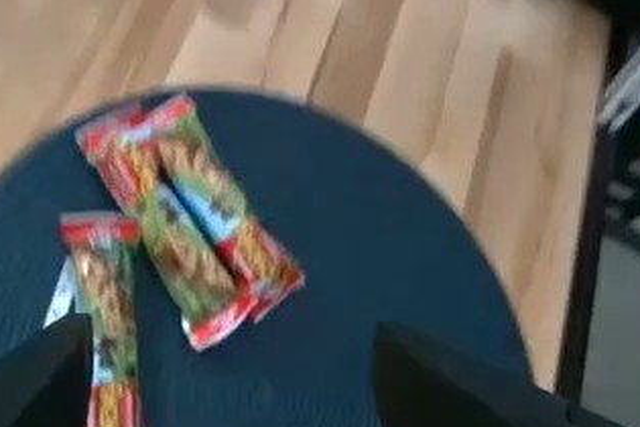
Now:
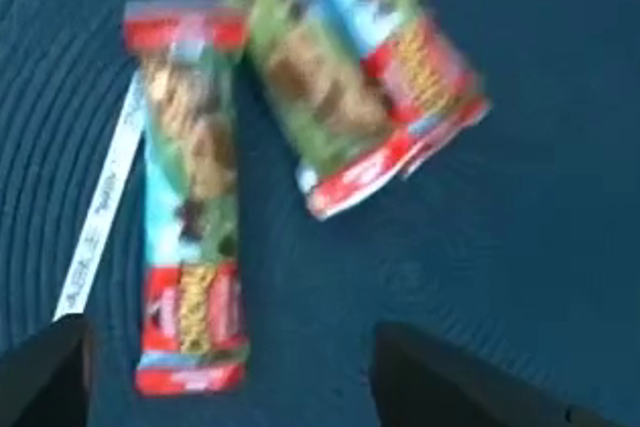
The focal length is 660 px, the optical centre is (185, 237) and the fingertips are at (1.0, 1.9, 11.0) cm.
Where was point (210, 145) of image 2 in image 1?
[117, 302]
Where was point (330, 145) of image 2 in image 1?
[199, 302]
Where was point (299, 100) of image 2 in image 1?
[177, 273]
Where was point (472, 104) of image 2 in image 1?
[293, 275]
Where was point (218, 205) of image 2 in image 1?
[123, 342]
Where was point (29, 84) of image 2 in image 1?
out of view
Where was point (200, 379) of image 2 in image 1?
out of view
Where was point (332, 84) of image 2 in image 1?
[197, 262]
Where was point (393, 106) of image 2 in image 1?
[239, 276]
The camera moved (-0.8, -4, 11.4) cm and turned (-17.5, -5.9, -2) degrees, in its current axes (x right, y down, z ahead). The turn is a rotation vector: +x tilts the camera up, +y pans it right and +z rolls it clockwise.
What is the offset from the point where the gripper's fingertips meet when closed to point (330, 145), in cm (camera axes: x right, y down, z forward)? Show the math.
Match in image 1: (199, 302)
Lens distortion: small
With the camera's turn undone = (199, 302) rotated by (17.5, 5.9, 2) degrees = (270, 99)
Disparity in x = 270 - 330 = -60 px
Pixels from centre = 270 - 185 = 85 px
Depth = (focal length × move right - pixels from centre × move ahead) / disparity = (660 × (-0.8) - 85 × 11.4) / (-60) = (-528 - 969) / (-60) = -1497 / (-60) = 24.9 cm
Right of the camera = (x - centre x) × depth / focal length = (330 - 185) × 24.9 / 660 = 5.5 cm
Down from the camera = (y - centre y) × depth / focal length = (145 - 237) × 24.9 / 660 = -3.5 cm
From the fingertips = (right, down, depth) - fingertips = (5.5, -3.5, 24.9) - (1.0, 1.9, 11.0) = (4.5, -5.4, 13.9) cm
Would the fingertips close on that exact spot? no
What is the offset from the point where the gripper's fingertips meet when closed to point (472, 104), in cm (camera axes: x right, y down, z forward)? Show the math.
Match in image 1: (293, 275)
Lens distortion: small
With the camera's turn undone = (293, 275) rotated by (17.5, 5.9, 2) degrees = (371, 74)
Disparity in x = 371 - 472 = -101 px
Pixels from centre = 371 - 185 = 186 px
Depth = (focal length × move right - pixels from centre × move ahead) / disparity = (660 × (-0.8) - 186 × 11.4) / (-101) = (-528 - 2120.4) / (-101) = -2648.4 / (-101) = 26.2 cm
Right of the camera = (x - centre x) × depth / focal length = (472 - 185) × 26.2 / 660 = 11.4 cm
Down from the camera = (y - centre y) × depth / focal length = (104 - 237) × 26.2 / 660 = -5.3 cm
From the fingertips = (right, down, depth) - fingertips = (11.4, -5.3, 26.2) - (1.0, 1.9, 11.0) = (10.4, -7.2, 15.2) cm
Would the fingertips close on that exact spot? no
